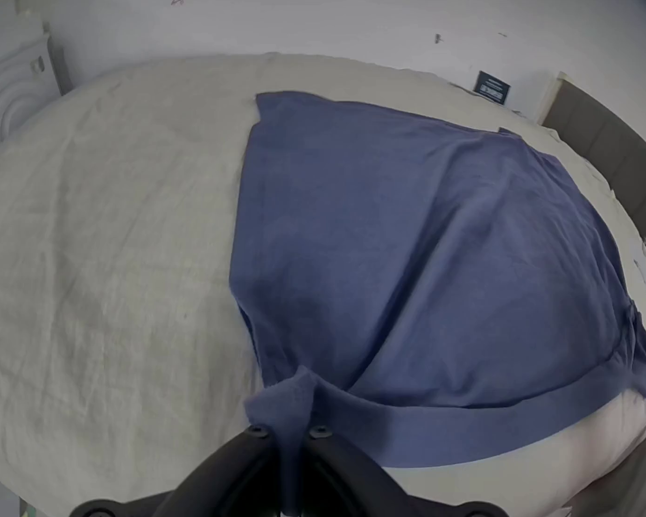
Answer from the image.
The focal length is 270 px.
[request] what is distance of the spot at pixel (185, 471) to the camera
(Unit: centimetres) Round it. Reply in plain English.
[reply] The spot at pixel (185, 471) has a depth from the camera of 9 centimetres.
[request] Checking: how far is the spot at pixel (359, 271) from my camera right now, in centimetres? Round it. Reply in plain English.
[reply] The range from the camera to the spot at pixel (359, 271) is 18 centimetres.
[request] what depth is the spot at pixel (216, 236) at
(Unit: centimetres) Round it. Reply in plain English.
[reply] Seen from the camera, the spot at pixel (216, 236) lies at a depth of 18 centimetres.
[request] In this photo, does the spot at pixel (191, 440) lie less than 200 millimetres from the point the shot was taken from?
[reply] yes
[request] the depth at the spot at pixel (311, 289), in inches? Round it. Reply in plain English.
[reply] Seen from the camera, the spot at pixel (311, 289) lies at a depth of 6 inches.
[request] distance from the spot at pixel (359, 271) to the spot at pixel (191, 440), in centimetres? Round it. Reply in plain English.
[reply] The distance of the spot at pixel (359, 271) from the spot at pixel (191, 440) is about 14 centimetres.
